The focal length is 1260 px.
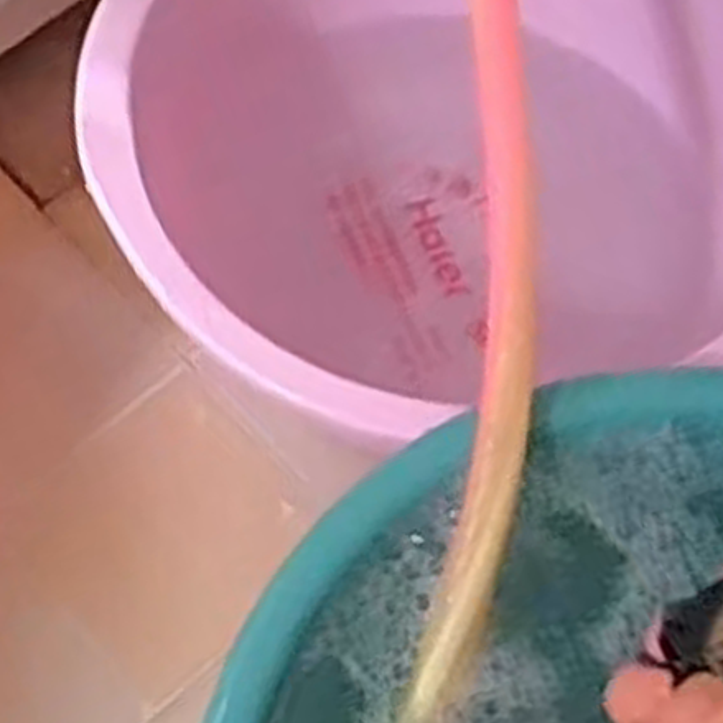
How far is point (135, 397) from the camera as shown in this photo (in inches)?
30.69

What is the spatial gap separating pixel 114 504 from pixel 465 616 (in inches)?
11.22

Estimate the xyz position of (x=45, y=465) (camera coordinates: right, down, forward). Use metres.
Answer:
(-0.187, 0.062, 0.735)

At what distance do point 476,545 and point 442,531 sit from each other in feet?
0.07

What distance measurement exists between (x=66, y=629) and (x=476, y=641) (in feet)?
0.88

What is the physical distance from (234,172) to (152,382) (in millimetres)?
162

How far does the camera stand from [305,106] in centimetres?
75.5

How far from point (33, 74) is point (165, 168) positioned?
0.27 meters

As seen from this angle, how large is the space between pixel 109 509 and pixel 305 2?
0.32 meters

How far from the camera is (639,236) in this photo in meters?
0.79

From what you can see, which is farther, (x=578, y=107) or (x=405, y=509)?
(x=578, y=107)

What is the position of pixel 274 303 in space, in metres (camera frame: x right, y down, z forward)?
(-0.048, -0.032, 0.691)

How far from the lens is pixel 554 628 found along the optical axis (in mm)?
533

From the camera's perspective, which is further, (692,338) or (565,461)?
(692,338)

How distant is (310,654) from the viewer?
0.52 metres

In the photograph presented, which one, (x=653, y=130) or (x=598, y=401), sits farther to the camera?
(x=653, y=130)

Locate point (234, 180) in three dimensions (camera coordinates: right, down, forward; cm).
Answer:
(-7.1, -10.1, 69.6)

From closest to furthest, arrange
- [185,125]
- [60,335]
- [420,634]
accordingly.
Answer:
[420,634], [185,125], [60,335]

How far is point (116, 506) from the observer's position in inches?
29.04

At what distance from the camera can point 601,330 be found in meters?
0.78

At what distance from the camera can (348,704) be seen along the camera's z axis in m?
0.51

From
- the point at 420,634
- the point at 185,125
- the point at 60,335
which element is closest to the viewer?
the point at 420,634

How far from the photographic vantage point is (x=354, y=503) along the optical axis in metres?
0.55
